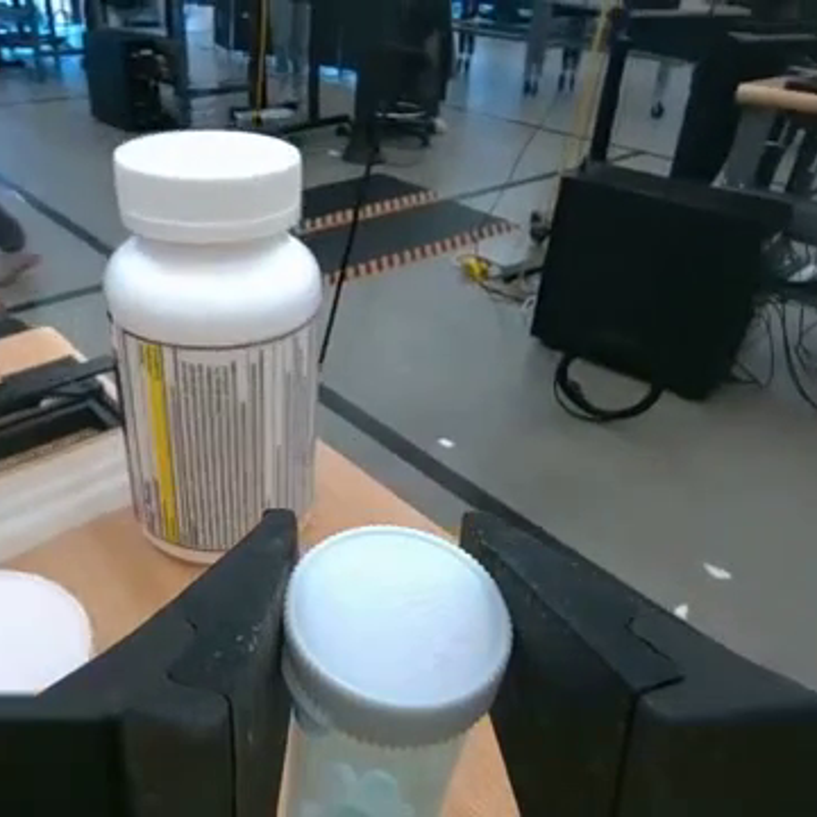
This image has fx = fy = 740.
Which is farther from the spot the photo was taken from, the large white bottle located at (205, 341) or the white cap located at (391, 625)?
I'd go with the large white bottle.

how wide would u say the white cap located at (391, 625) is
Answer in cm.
Around 2.5 centimeters, I'd say.

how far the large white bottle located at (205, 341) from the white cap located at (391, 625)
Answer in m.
I get 0.138 meters.

